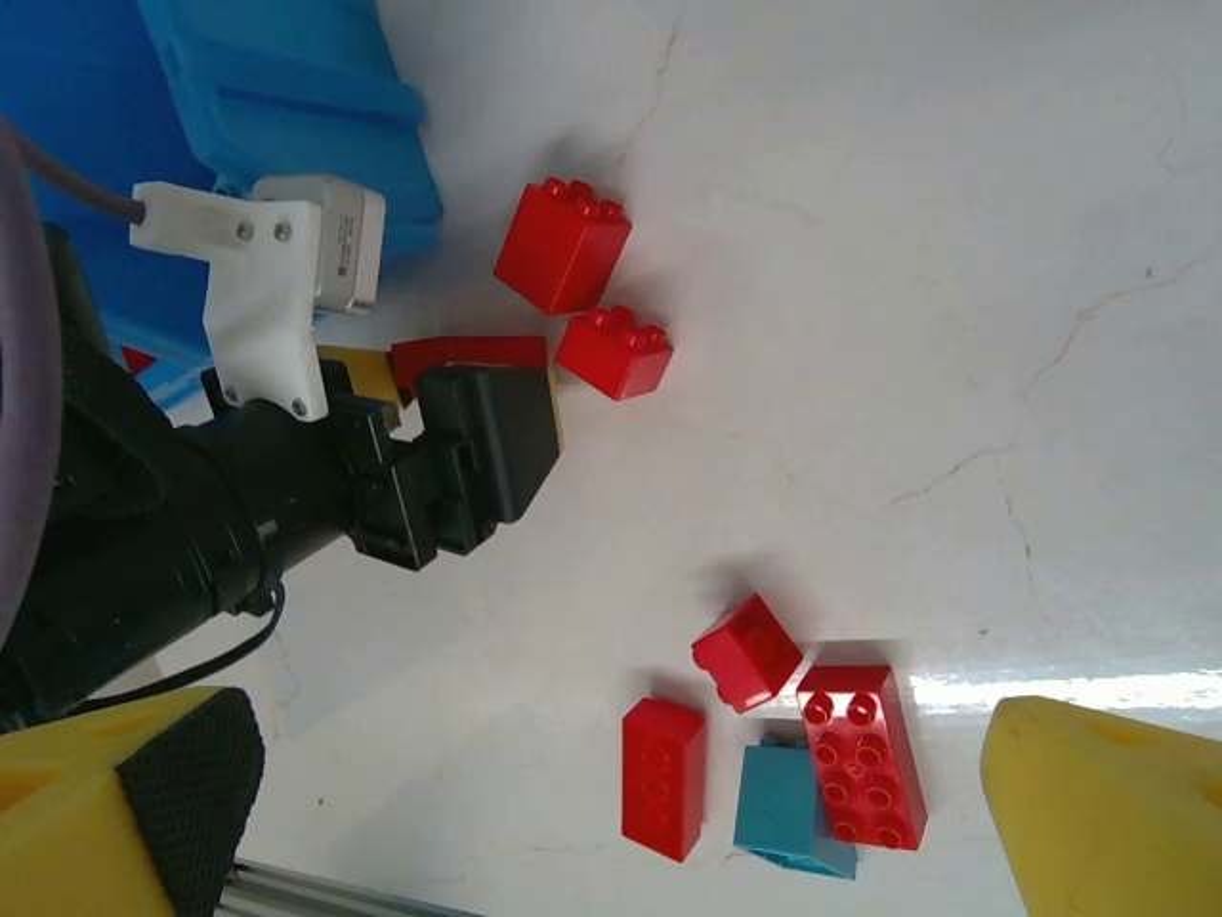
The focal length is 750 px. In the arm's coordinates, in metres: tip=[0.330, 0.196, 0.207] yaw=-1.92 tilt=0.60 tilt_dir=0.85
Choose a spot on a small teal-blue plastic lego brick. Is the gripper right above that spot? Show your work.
Small teal-blue plastic lego brick: at (783, 820)
Where the gripper would land: (924, 434)
Gap right in the picture ≈ -0.029 m
Gap up in the picture ≈ -0.148 m
Picture right, in the arm's axes = (cos(yaw), sin(yaw)) = (cos(-1.92), sin(-1.92)) = (-0.342, -0.940)
Picture up, in the arm's axes = (-sin(yaw), cos(yaw)) = (0.940, -0.342)
Move = gap right · picture right + gap up · picture up = -0.029 · (-0.342, -0.940) + (-0.148) · (0.940, -0.342) = (-0.129, 0.078) m
Goal = tip + move = (0.330, 0.196) + (-0.129, 0.078) = (0.201, 0.274) m
Length of the move = √((-0.129)² + 0.078²) = 0.151 m
Lined up (within 0.02 m)? 0.151 ≥ 0.02, so no
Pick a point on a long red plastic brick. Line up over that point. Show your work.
Long red plastic brick: at (663, 734)
Where the gripper would land: (924, 434)
Gap right in the picture ≈ -0.086 m
Gap up in the picture ≈ -0.137 m
Picture right, in the arm's axes = (cos(yaw), sin(yaw)) = (cos(-1.92), sin(-1.92)) = (-0.342, -0.940)
Picture up, in the arm's axes = (-sin(yaw), cos(yaw)) = (0.940, -0.342)
Move = gap right · picture right + gap up · picture up = -0.086 · (-0.342, -0.940) + (-0.137) · (0.940, -0.342) = (-0.099, 0.128) m
Goal = tip + move = (0.330, 0.196) + (-0.099, 0.128) = (0.231, 0.324) m
Length of the move = √((-0.099)² + 0.128²) = 0.162 m
Lined up before moving (within 0.02 m)? 0.162 ≥ 0.02, so no
